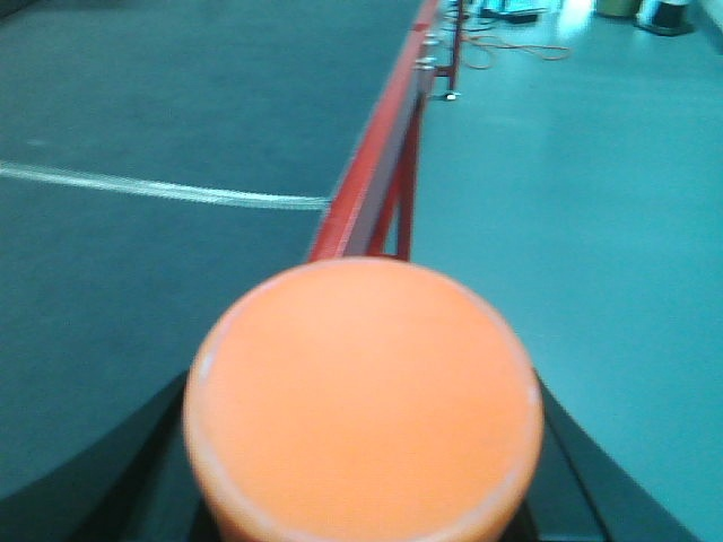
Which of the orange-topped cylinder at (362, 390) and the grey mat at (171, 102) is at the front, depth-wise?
the orange-topped cylinder
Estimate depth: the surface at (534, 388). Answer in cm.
8.6 cm
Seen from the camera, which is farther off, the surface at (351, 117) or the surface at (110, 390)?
the surface at (351, 117)
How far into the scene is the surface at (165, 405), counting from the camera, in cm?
10.1 cm
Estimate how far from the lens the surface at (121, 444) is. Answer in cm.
9.1 cm
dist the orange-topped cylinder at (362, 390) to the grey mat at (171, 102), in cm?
91.7 cm
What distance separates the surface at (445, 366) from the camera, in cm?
8.8 cm
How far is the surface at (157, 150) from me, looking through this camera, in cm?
80.0 cm
